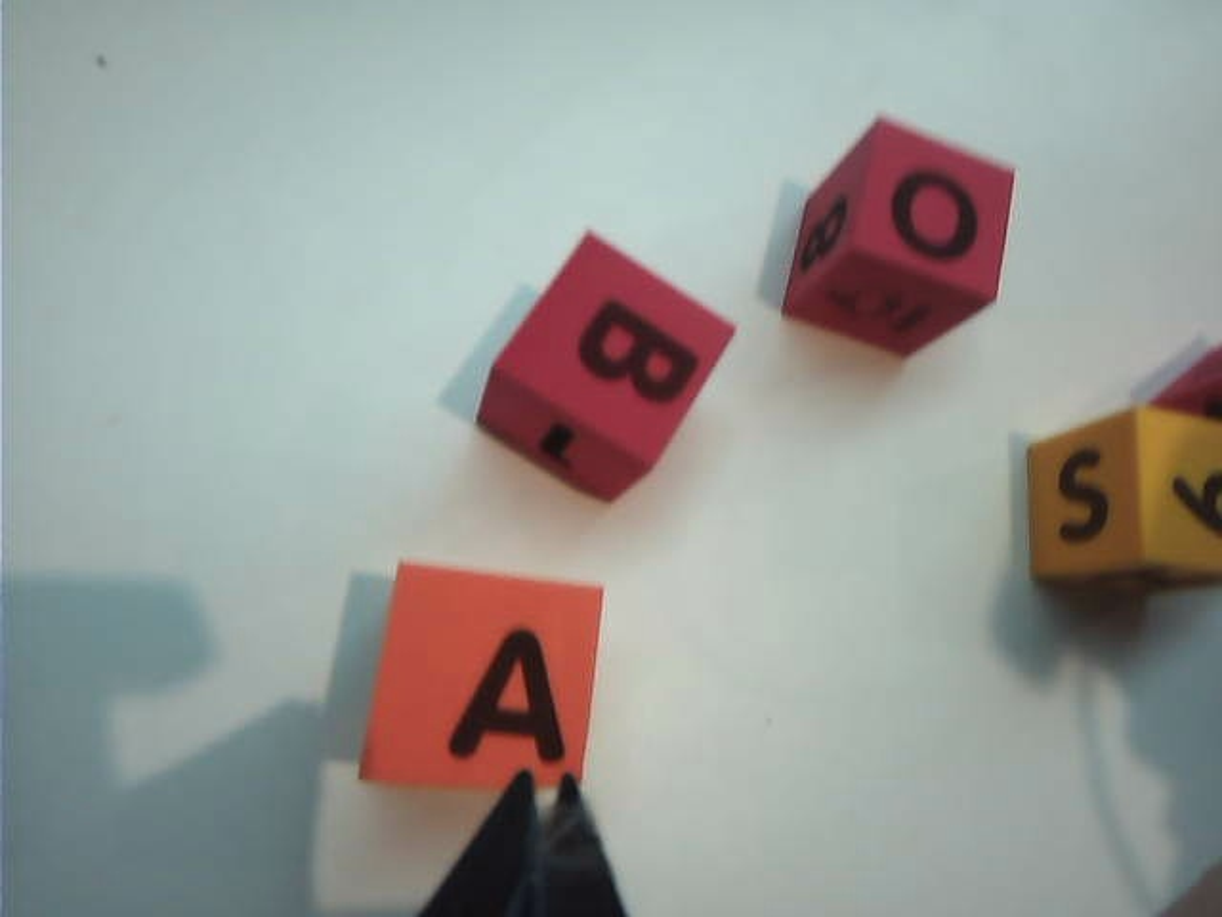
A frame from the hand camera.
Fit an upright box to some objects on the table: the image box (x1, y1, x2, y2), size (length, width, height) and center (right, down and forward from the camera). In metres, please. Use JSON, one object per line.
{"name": "red letter cube", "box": [479, 233, 733, 499], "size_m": [0.053, 0.050, 0.050], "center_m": [-0.004, -0.022, 0.259]}
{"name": "red letter cube", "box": [785, 118, 1014, 355], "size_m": [0.054, 0.051, 0.053], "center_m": [0.093, -0.070, 0.293]}

